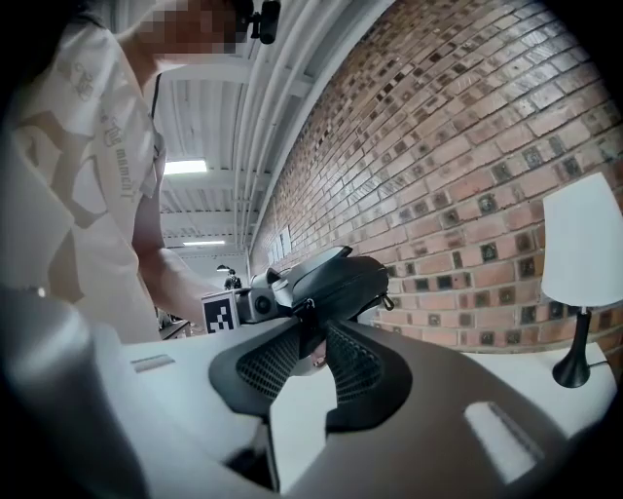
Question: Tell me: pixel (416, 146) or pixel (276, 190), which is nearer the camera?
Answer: pixel (416, 146)

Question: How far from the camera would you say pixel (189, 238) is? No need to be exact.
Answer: 379 cm

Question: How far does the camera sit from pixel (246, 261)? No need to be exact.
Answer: 425 cm

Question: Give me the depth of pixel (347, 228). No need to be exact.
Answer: 76 cm

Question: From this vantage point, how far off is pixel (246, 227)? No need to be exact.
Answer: 396 cm

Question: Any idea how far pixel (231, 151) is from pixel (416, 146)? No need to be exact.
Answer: 251 cm

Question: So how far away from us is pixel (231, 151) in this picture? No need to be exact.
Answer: 190 cm

